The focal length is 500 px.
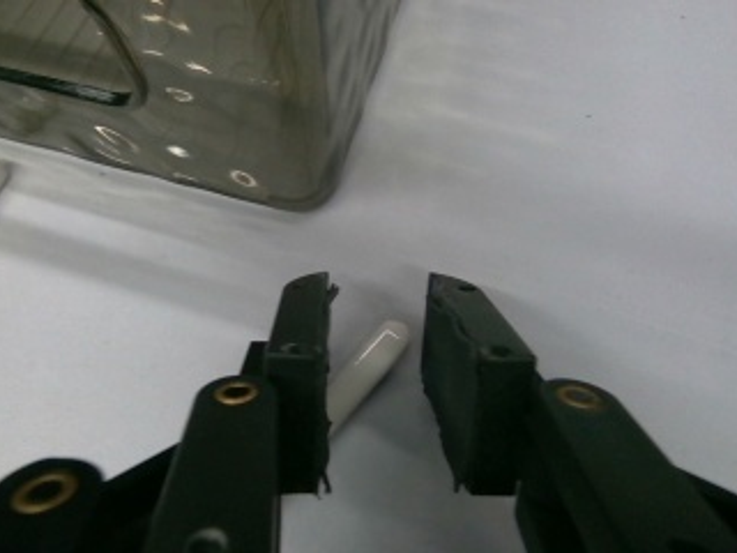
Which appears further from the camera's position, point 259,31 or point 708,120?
point 708,120

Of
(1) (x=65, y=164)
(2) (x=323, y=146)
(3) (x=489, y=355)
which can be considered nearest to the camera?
(3) (x=489, y=355)

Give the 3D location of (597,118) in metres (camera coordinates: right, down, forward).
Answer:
(0.061, -0.042, 0.139)

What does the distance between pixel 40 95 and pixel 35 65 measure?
53mm

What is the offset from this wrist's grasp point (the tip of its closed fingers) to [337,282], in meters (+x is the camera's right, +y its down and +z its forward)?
(-0.007, -0.005, 0.008)

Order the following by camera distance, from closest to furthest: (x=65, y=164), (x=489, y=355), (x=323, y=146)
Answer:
1. (x=489, y=355)
2. (x=323, y=146)
3. (x=65, y=164)

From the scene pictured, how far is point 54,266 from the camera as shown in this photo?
120mm

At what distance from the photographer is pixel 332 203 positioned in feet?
0.422

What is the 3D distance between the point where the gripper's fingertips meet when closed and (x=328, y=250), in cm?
2.0

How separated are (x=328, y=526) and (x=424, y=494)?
0.83 inches

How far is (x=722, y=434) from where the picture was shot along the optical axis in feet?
0.362

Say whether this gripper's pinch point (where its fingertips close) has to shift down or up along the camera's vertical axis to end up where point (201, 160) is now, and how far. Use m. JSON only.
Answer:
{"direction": "up", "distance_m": 0.033}

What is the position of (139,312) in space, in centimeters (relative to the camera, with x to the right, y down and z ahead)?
(-5.5, 0.9, 11.6)

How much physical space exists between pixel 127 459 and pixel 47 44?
0.417 feet

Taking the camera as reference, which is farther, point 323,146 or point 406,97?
point 406,97

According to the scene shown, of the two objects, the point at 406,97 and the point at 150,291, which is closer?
the point at 150,291

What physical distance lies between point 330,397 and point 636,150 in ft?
0.331

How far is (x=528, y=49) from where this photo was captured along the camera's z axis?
0.147 m

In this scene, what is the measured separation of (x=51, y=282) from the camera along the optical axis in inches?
4.66

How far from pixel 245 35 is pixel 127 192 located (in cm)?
6.8

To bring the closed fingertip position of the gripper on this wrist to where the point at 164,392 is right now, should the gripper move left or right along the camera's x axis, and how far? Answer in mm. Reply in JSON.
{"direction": "left", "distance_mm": 45}

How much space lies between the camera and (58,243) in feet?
0.400

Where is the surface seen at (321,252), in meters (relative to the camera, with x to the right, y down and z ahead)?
(-0.012, -0.006, 0.124)

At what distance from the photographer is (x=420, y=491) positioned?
10.5 centimetres

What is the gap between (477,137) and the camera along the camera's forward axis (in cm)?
13.6

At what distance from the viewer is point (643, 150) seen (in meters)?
0.135

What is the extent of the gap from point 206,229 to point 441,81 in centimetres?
7.7
